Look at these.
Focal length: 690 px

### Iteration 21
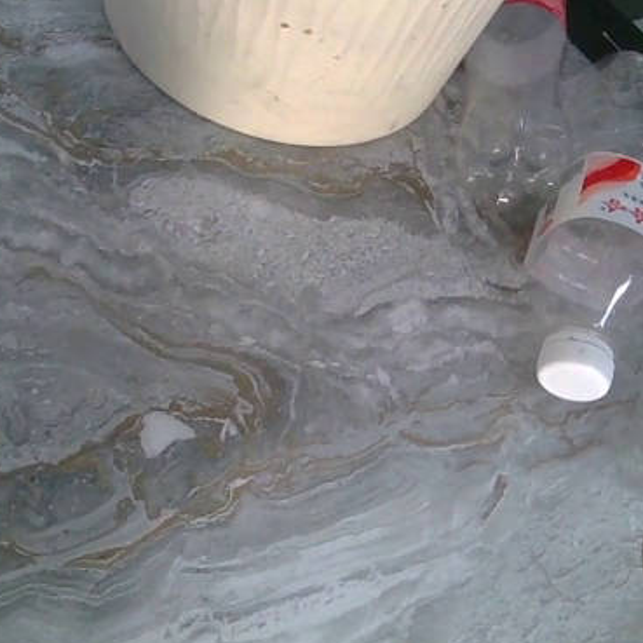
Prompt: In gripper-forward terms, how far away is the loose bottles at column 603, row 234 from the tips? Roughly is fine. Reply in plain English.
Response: Only counting the approach direction, the loose bottles at column 603, row 234 are forward of the fingertip plane by 9 inches.

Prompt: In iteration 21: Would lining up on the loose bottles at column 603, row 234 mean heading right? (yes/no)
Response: yes


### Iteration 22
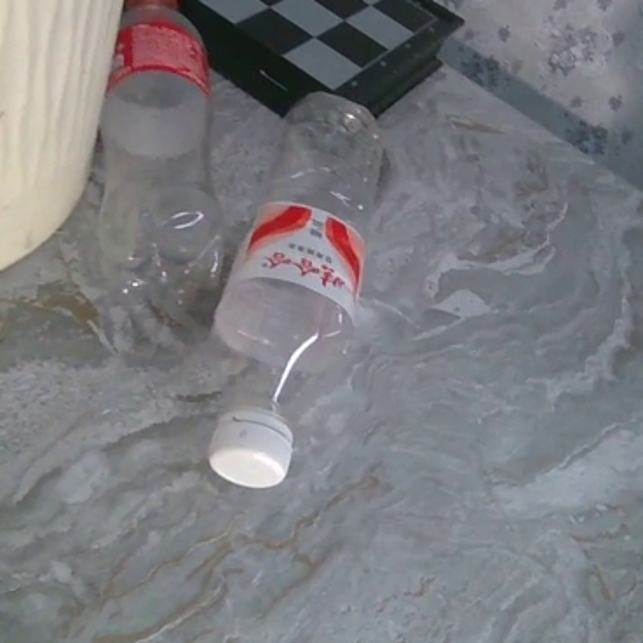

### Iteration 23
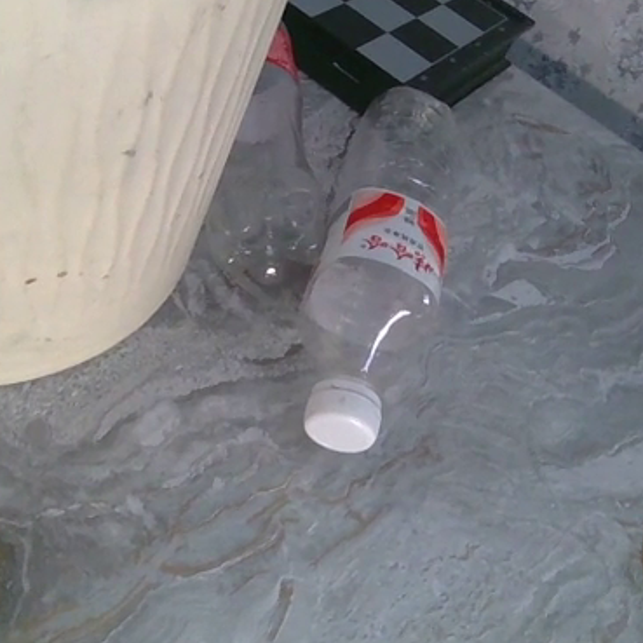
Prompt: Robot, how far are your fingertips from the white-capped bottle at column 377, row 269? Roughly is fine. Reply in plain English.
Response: Right now, the white-capped bottle at column 377, row 269 is 9 inches from the gripper tips.


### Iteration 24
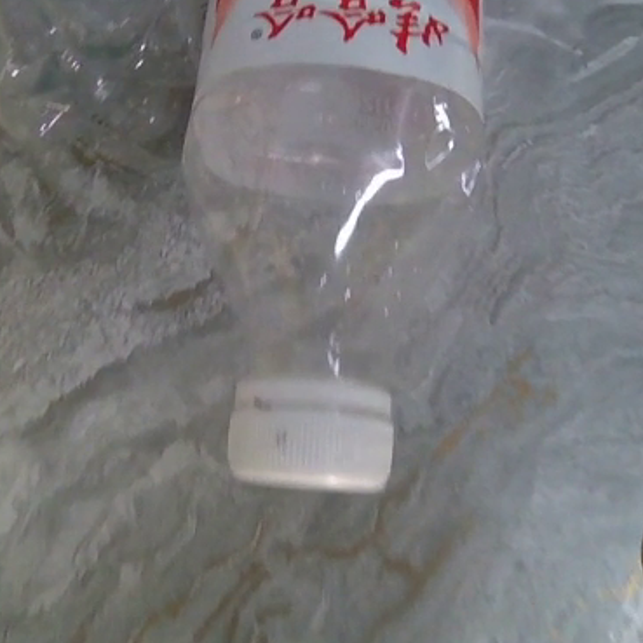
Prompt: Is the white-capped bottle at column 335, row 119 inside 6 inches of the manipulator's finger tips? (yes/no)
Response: yes

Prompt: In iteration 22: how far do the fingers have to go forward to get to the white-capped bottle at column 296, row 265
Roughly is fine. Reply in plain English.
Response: The forward offset of the white-capped bottle at column 296, row 265 from the gripper's fingertips along the approach axis is 8 inches.

